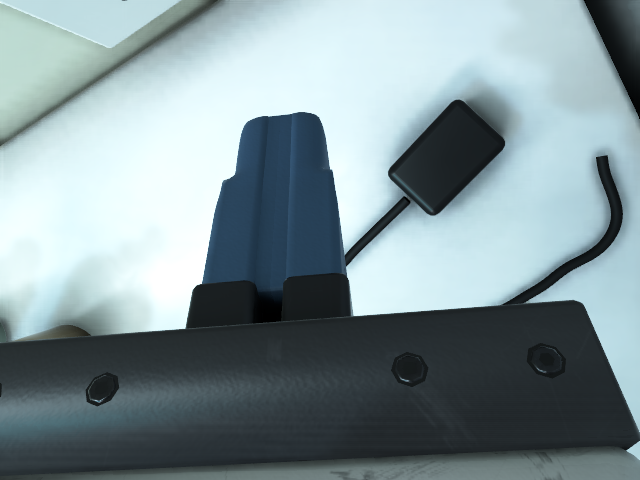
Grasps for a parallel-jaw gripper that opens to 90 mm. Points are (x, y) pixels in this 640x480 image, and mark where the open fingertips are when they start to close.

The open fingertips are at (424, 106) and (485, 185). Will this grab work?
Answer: Yes

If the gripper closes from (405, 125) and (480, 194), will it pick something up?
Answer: Yes

